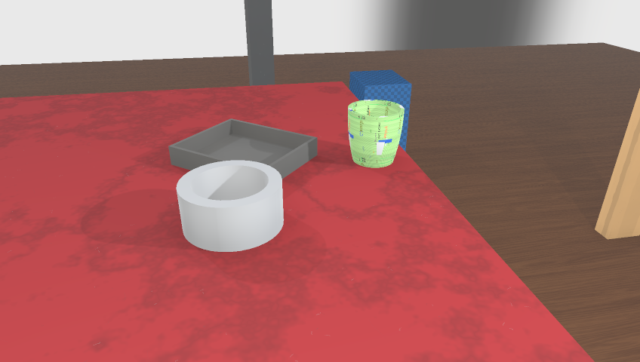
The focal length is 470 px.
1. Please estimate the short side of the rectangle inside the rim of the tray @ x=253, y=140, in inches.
Approx. 5 inches.
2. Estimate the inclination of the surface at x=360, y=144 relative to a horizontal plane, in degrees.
Approx. 82°.
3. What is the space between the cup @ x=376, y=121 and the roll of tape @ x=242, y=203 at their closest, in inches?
Approx. 6 inches.
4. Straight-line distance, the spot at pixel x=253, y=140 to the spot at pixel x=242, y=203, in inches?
Approx. 10 inches.
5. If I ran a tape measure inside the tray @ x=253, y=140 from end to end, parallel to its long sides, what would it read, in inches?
Approx. 5 inches.
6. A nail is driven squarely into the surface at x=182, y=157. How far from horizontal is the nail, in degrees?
Approx. 0°.
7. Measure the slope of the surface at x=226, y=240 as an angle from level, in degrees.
Approx. 90°.
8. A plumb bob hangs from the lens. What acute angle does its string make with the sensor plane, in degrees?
Approx. 27°.
